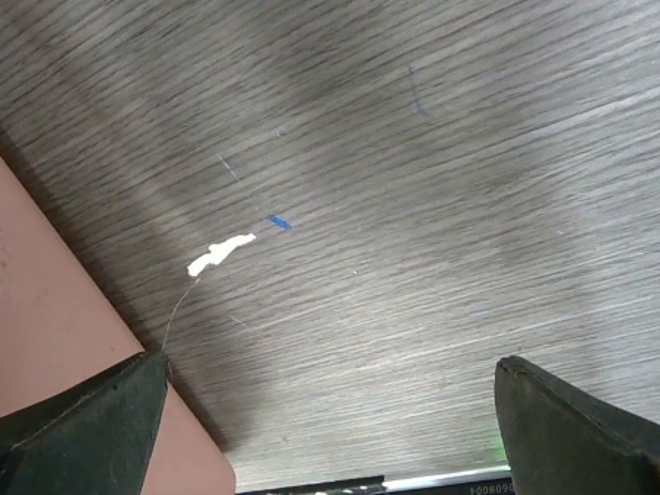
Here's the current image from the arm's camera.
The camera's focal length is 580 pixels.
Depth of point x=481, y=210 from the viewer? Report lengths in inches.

6.3

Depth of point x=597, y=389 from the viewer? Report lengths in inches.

8.1

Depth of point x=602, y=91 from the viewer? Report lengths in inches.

5.2

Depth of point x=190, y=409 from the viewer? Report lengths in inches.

9.9

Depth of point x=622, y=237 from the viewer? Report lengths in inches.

6.3

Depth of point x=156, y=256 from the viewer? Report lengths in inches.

7.5

